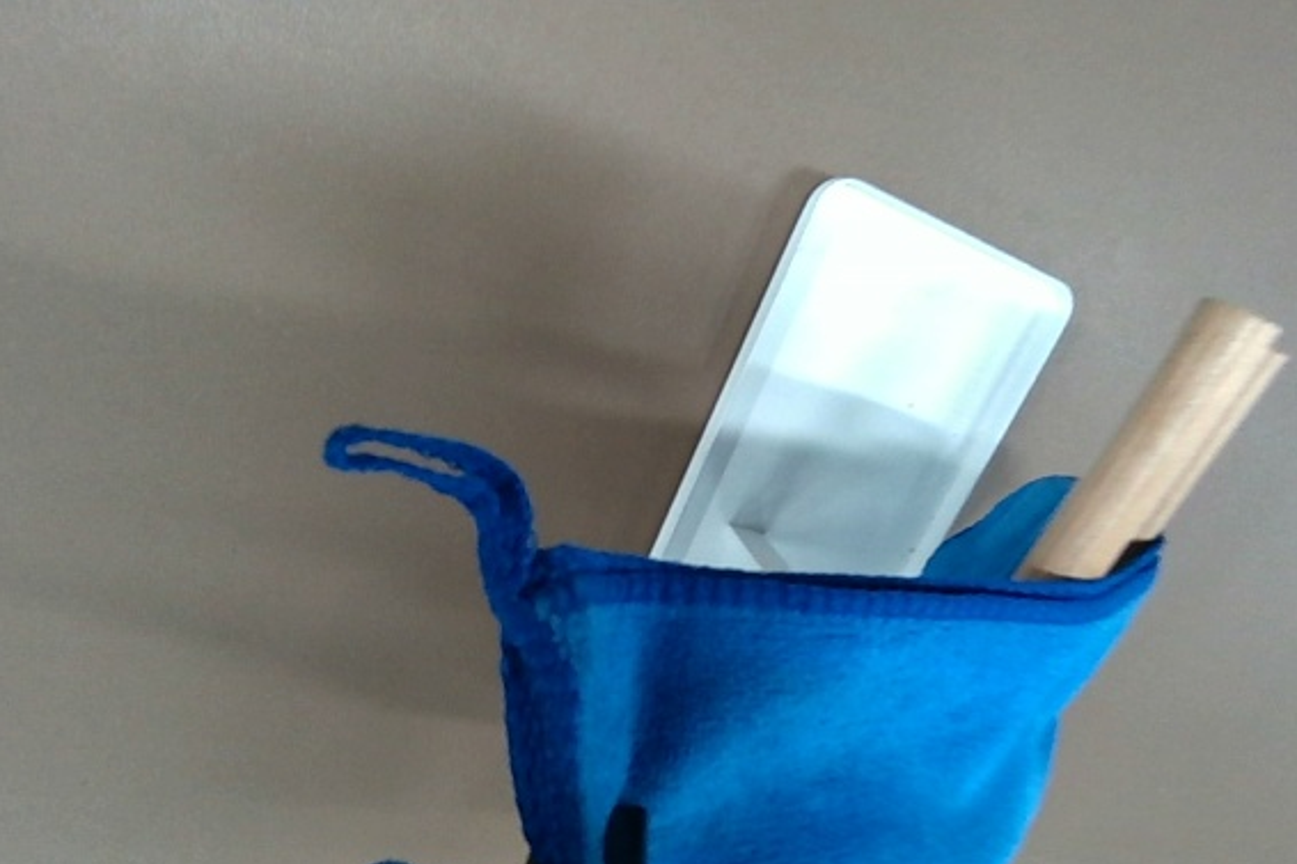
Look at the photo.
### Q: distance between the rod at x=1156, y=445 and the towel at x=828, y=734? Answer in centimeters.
Somewhere around 9.2 centimeters.

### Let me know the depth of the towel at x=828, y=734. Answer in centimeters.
Approximately 16.8 centimeters.

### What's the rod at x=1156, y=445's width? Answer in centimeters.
Approximately 2.0 centimeters.

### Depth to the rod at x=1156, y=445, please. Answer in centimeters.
Roughly 18.3 centimeters.

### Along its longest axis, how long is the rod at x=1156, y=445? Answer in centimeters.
close to 6.2 centimeters

